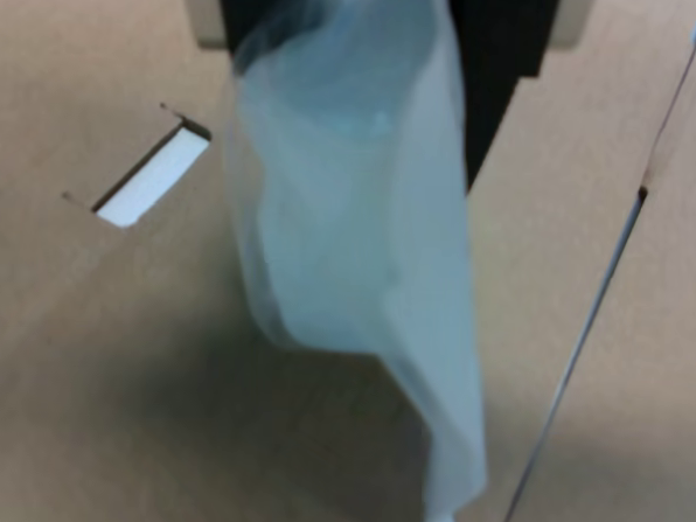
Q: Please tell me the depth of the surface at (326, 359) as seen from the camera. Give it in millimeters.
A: 109 millimeters.
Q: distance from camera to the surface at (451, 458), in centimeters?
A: 10.4 centimeters.
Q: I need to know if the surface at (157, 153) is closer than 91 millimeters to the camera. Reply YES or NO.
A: NO.
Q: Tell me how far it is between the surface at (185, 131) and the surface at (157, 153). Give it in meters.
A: 0.008 meters.
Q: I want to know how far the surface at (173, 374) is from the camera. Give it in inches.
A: 4.3 inches.
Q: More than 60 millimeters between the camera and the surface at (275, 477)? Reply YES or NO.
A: YES.
